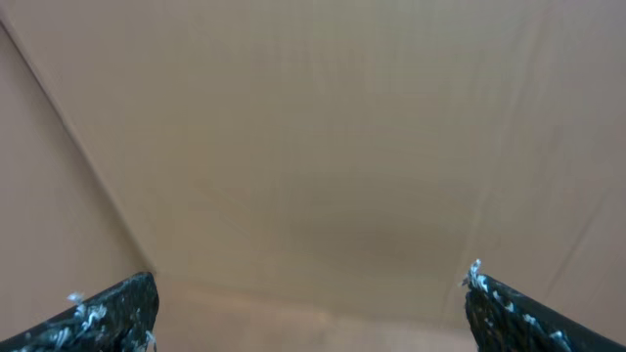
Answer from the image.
**How much farther from the viewer is the point at (x=139, y=217) than the point at (x=105, y=46)? Tell me briefly.**
Roughly 22.6 centimetres farther from the camera.

**Which is at a greater distance from the camera, the point at (x=432, y=138) or the point at (x=168, y=328)? Answer in a sentence.**
The point at (x=168, y=328) lies farther out.

**For this image, determine the depth of the point at (x=377, y=311). Tell me briefly.**
64.7 centimetres from the camera.

**So how far away from us is the point at (x=151, y=228) in this picture? Tell me briefly.**
Approximately 68.6 centimetres.

**distance from camera to the point at (x=280, y=263)? Tell me briefly.**
Looks like 63.7 centimetres.

**How far is the point at (x=280, y=263) to the point at (x=139, y=217)? Answer in a sentence.**
My estimate is 32.0 centimetres.

